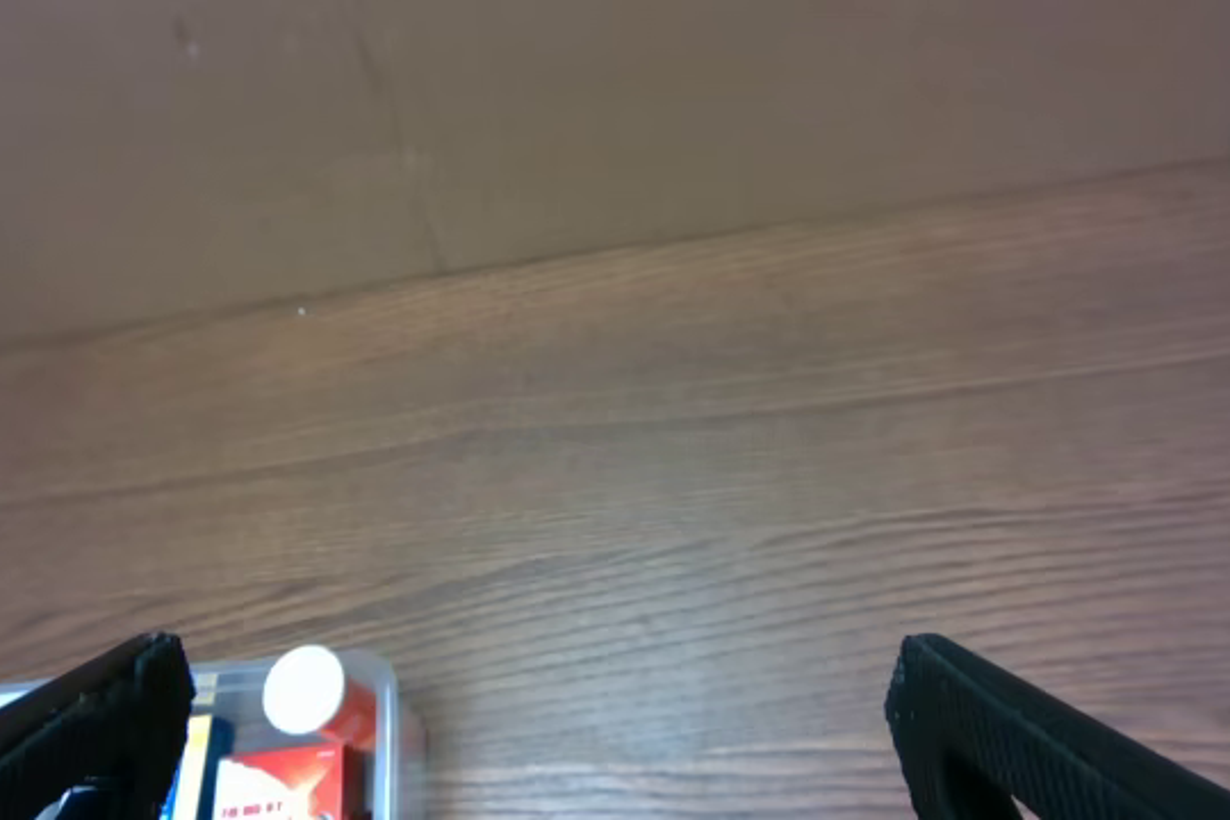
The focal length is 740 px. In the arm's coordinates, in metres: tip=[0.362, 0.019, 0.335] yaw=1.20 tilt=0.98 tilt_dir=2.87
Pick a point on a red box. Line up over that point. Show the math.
Red box: at (285, 784)
Spot straight below the gripper: (625, 813)
Gap right in the picture ~ -0.177 m
Gap up in the picture ~ 0.011 m
Picture right, in the arm's axes = (cos(yaw), sin(yaw)) = (cos(1.20), sin(1.20)) = (0.362, 0.932)
Picture up, in the arm's axes = (-sin(yaw), cos(yaw)) = (-0.932, 0.362)
Move = gap right * picture right + gap up * picture up = -0.177 * (0.362, 0.932) + 0.011 * (-0.932, 0.362) = (-0.074, -0.161) m
New position = tip + move = (0.362, 0.019) + (-0.074, -0.161) = (0.288, -0.142) m
Distance to move = sqrt((-0.074)**2 + (-0.161)**2) = 0.177 m
Already lined up (within 0.02 m)? 0.177 >= 0.02, so no
